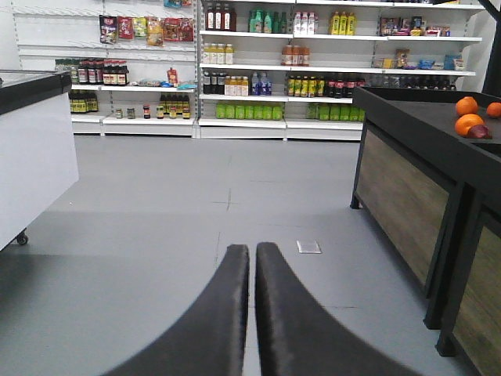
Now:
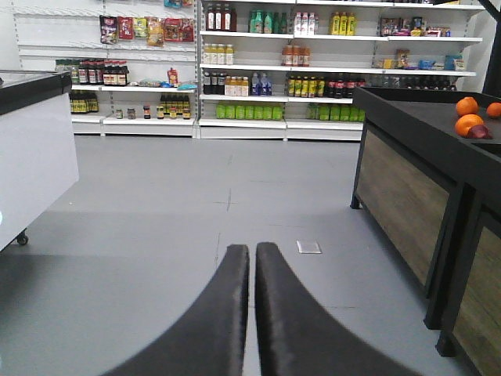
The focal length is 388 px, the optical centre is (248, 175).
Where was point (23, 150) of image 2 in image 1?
[23, 150]
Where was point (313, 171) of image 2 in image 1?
[313, 170]
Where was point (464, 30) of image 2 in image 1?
[464, 29]
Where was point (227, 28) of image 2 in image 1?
[227, 28]
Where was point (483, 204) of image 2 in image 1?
[483, 203]
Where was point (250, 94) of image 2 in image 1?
[249, 94]
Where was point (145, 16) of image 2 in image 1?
[145, 16]
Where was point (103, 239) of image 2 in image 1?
[103, 239]
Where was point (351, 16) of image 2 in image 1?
[351, 15]
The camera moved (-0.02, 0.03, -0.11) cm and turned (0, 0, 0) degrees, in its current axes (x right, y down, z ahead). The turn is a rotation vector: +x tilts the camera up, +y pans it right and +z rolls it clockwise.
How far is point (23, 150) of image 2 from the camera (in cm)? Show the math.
In image 1: (23, 150)
Lens distortion: small
Corrected for the turn = (23, 150) rotated by (0, 0, 0) degrees = (23, 150)
Shift in x = 23 - 23 = 0 px, too small to triangulate
Depth: about 143.5 cm
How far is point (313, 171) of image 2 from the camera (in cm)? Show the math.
In image 1: (313, 170)
Lens distortion: small
Corrected for the turn = (313, 170) rotated by (0, 0, 0) degrees = (313, 170)
Shift in y = 170 - 171 = -1 px, too small to triangulate
Depth: about 320.8 cm
